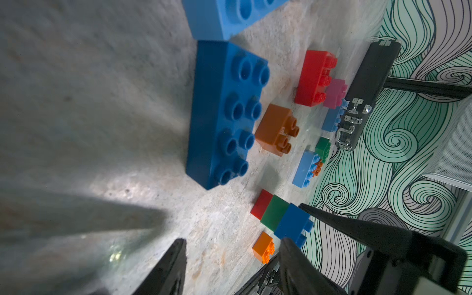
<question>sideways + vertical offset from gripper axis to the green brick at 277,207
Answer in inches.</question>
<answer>right by 1.9 in; down by 1.7 in</answer>
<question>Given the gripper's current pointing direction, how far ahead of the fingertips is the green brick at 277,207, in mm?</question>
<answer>71 mm</answer>
